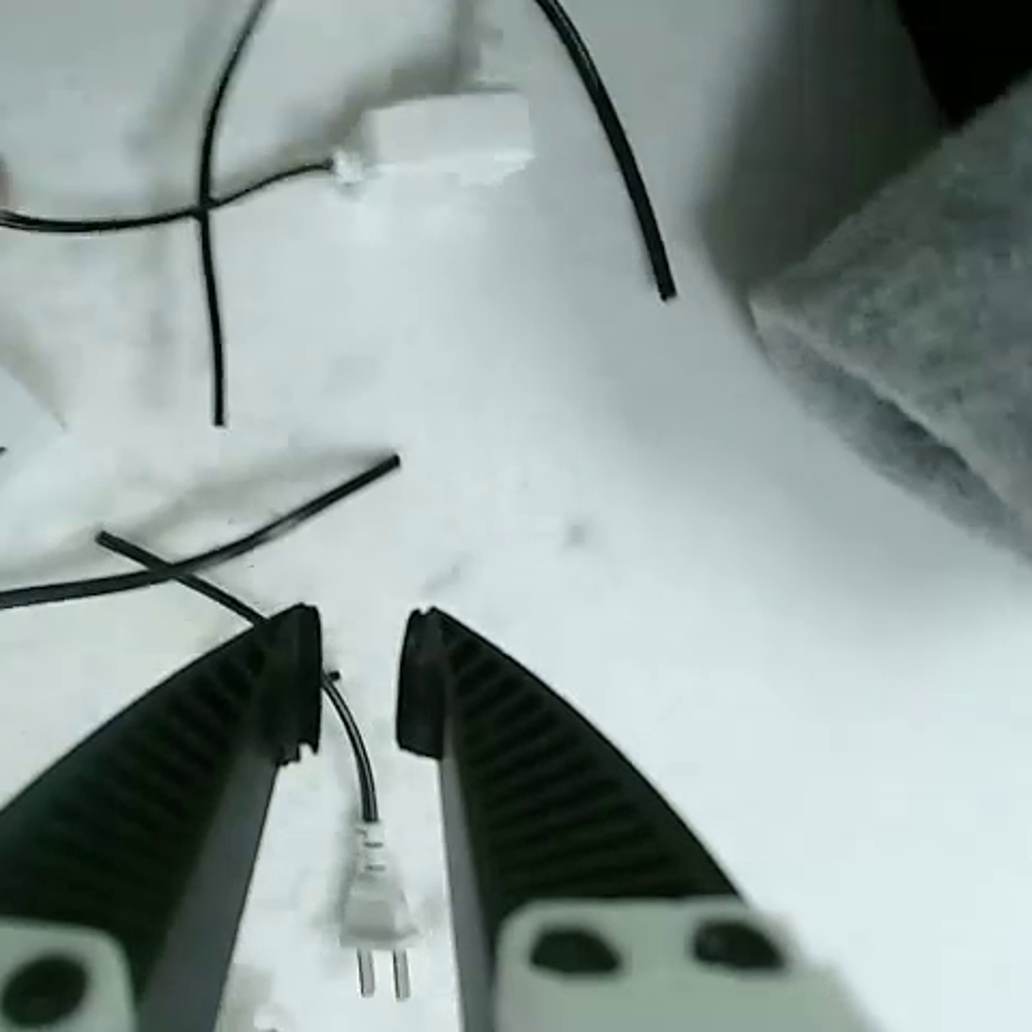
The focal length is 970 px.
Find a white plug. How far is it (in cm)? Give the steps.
Location: (469, 138)
Edges: (337, 150), (532, 133)
Size in the image = sqrt((532 - 337)^2 + (150 - 133)^2) = 196 px
True size ≈ 5.7 cm
Distance from the camera = focal length * true size / size in the image = 970 * 5.7 / 196 = 28.2 cm
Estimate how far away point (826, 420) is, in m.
0.338
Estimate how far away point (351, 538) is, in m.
0.299
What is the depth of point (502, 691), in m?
0.117
